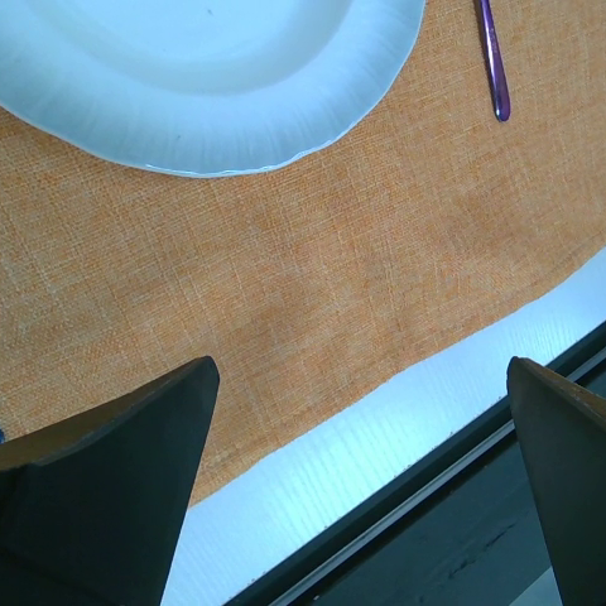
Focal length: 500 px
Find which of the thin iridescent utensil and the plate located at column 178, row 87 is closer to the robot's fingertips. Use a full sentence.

Weighing the thin iridescent utensil against the plate, the one closer to the hand is the plate.

